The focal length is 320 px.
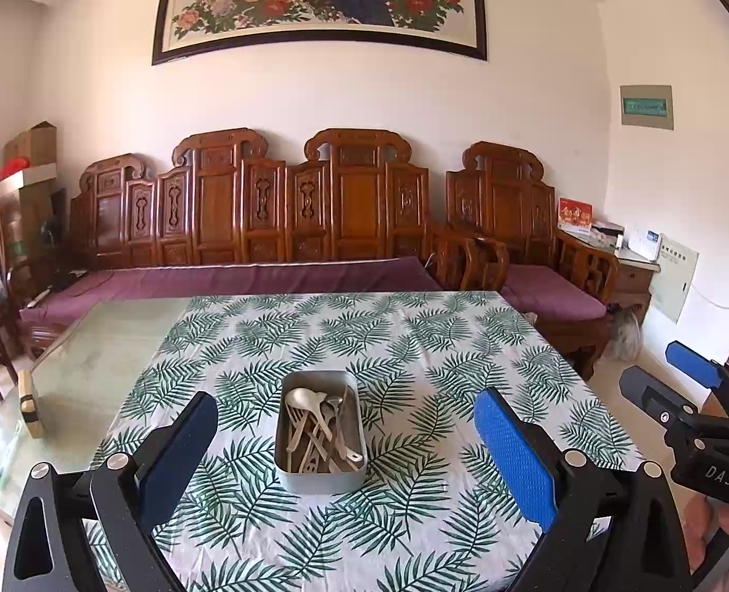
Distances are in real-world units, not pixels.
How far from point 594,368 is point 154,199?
2524 mm

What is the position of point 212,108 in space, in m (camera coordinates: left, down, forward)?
(0.764, -0.972, 1.301)

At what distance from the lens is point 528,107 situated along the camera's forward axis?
1436 millimetres

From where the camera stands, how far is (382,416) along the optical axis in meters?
0.511

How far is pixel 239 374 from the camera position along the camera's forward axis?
0.587 metres

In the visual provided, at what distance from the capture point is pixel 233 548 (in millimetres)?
274

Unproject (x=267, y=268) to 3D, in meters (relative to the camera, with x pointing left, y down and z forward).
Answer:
(0.441, -0.128, 1.409)

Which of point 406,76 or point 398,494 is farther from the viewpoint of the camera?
point 406,76

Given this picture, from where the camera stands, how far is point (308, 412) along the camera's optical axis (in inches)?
18.80

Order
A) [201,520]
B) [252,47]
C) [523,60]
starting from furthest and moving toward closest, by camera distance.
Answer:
1. [523,60]
2. [252,47]
3. [201,520]

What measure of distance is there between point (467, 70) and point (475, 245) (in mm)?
1091

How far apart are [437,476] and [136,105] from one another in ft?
6.748

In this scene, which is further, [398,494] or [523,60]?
[523,60]

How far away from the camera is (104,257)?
54.30 inches

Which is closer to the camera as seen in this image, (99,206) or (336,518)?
(336,518)

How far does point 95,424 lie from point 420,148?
5.528 feet

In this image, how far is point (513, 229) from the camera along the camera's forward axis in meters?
1.606

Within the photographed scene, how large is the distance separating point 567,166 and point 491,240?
3.582ft

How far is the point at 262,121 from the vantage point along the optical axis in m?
1.372

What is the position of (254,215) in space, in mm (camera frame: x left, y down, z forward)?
(533, -395, 1462)

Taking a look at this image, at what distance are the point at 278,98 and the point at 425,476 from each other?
163.8cm

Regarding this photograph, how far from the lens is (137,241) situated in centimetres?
140.0

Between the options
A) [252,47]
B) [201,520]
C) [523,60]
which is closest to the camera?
[201,520]
